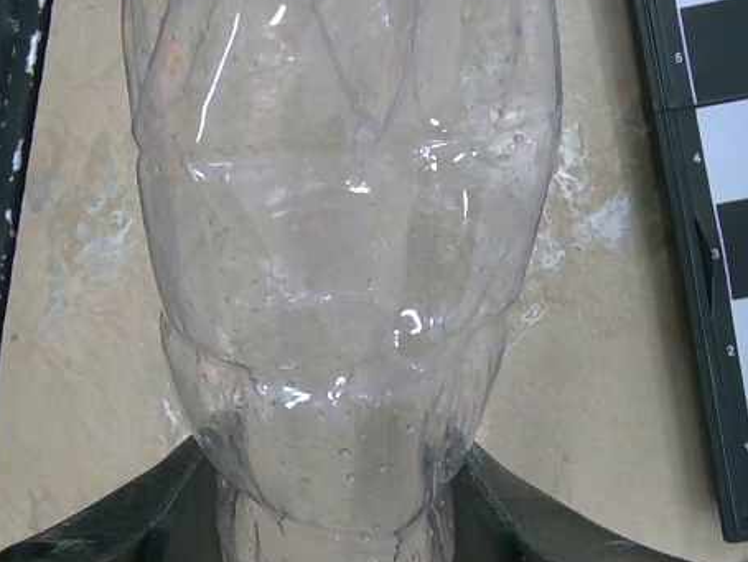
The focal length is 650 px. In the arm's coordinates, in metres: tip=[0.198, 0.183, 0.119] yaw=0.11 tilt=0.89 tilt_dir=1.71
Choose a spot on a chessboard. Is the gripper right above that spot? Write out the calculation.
Chessboard: at (747, 28)
Spot straight below the gripper: (350, 400)
Offset right in the image ≈ 0.145 m
Offset up in the image ≈ 0.135 m
Image right, in the arm's axes = (cos(yaw), sin(yaw)) = (cos(0.11), sin(0.11)) = (0.994, 0.110)
Image up, in the arm's axes = (-sin(yaw), cos(yaw)) = (-0.110, 0.994)
Move = offset right × image right + offset up × image up = 0.145 × (0.994, 0.110) + 0.135 × (-0.110, 0.994) = (0.129, 0.150) m
Goal = tip + move = (0.198, 0.183) + (0.129, 0.150) = (0.327, 0.333) m
Length of the move = √(0.129² + 0.150²) = 0.198 m
Lined up (within 0.02 m)? 0.198 ≥ 0.02, so no
